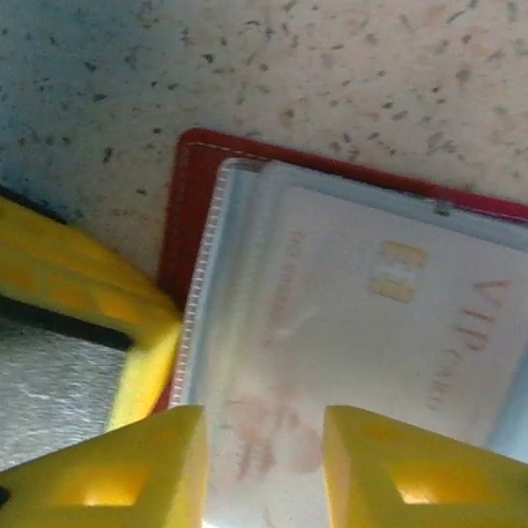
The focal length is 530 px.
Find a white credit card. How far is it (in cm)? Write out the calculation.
Location: (394, 316)
Opposite edges: (237, 359), (489, 431)
Size in pixels = √((489 − 237)² + (431 − 359)²) = 262 px
Actual size ≈ 5.4 cm
Depth = focal length × actual size / size in pixels = 530 × 5.4 / 262 = 10.9 cm
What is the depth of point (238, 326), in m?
0.12
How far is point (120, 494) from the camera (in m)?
0.07
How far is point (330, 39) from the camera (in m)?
0.12
